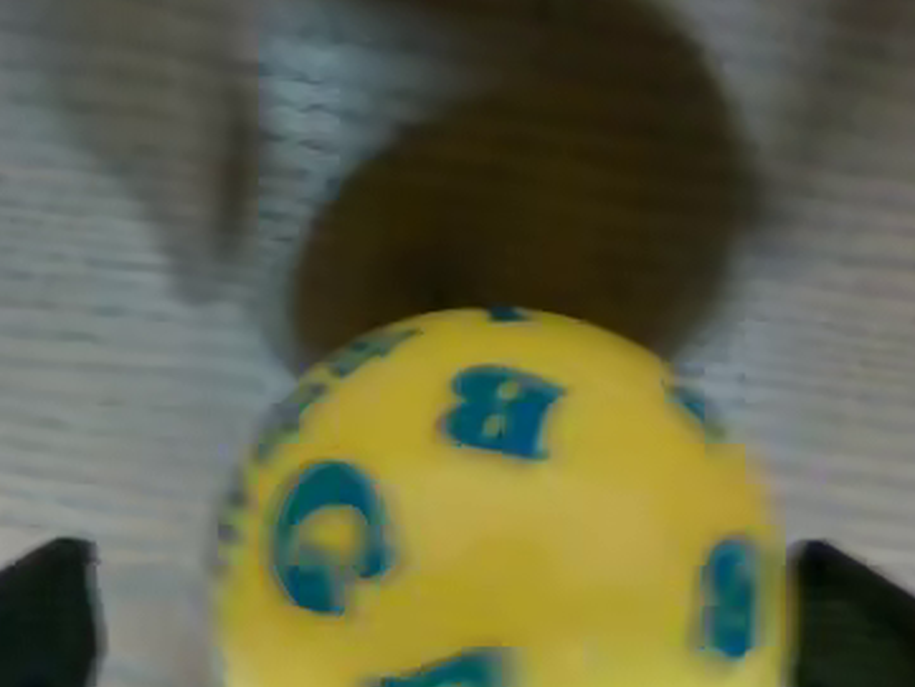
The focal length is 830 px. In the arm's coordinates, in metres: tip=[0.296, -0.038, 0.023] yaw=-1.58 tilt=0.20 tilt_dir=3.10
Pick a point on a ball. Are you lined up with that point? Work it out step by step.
Ball: at (495, 520)
Going straight down, the gripper lands at: (423, 367)
Error right in the image ≈ 0.007 m
Error up in the image ≈ 0.025 m (measured in the arm's xy plane; from this camera angle, the point appears below the landing spot)
Image right, in the arm's axes = (cos(yaw), sin(yaw)) = (cos(-1.58), sin(-1.58)) = (-0.009, -1.000)
Image up, in the arm's axes = (-sin(yaw), cos(yaw)) = (1.000, -0.009)
Move = error right × image right + error up × image up = 0.007 × (-0.009, -1.000) + 0.025 × (1.000, -0.009) = (0.025, -0.007) m
Goal = tip + move = (0.296, -0.038) + (0.025, -0.007) = (0.321, -0.045) m
Length of the move = √(0.025² + (-0.007)²) = 0.026 m
Lined up (within 0.02 m)? 0.026 ≥ 0.02, so no
